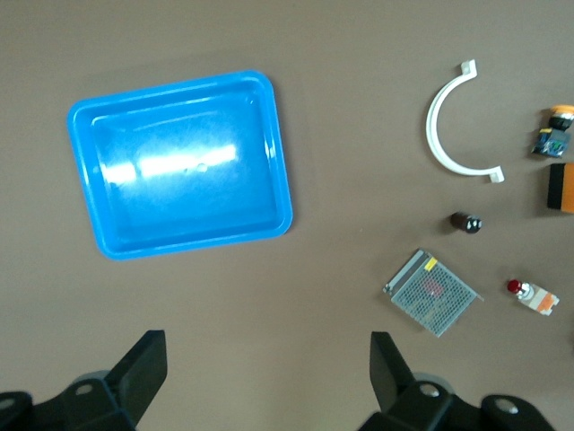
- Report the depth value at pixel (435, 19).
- That's 54.5 centimetres.
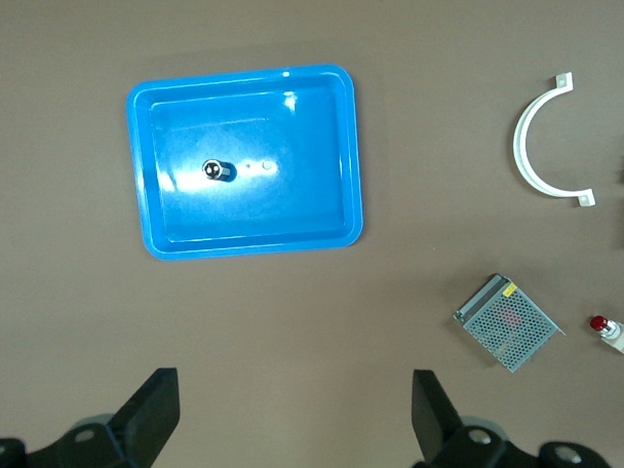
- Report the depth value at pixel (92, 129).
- That's 62.2 centimetres.
